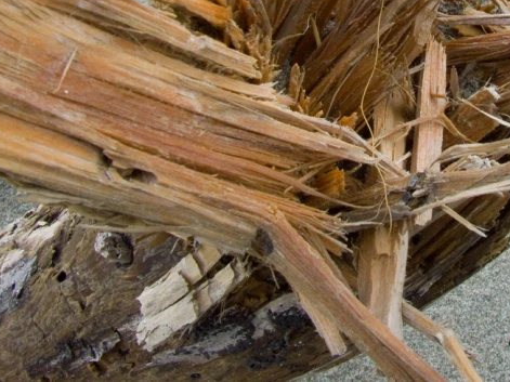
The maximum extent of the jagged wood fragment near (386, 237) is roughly 20.0 centimetres.
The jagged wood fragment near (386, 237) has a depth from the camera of 89.2 centimetres.
